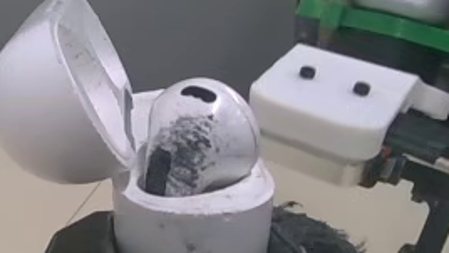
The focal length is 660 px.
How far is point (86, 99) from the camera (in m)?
0.07
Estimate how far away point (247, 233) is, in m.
0.08
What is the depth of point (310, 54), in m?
0.24
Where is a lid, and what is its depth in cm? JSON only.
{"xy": [59, 94], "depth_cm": 7.4}
